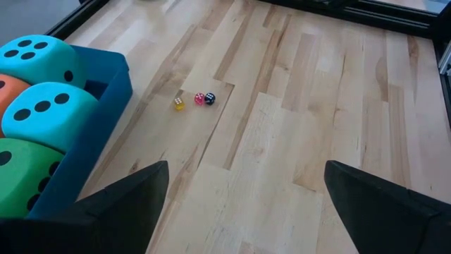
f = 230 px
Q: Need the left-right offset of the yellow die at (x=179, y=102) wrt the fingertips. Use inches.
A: left: 3.5 inches
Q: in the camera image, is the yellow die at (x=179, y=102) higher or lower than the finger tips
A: higher
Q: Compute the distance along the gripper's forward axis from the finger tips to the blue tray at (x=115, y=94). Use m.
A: approx. 0.233 meters
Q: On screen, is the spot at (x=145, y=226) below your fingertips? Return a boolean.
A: true
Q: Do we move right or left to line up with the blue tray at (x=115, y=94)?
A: left
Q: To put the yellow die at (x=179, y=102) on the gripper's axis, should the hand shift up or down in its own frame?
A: down
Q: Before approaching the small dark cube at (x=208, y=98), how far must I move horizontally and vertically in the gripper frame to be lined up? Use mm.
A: left: 42 millimeters; down: 25 millimeters
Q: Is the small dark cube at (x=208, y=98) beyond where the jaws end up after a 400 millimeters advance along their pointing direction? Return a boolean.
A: false
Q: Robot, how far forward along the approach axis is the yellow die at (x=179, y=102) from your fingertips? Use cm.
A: approx. 27.0 centimeters
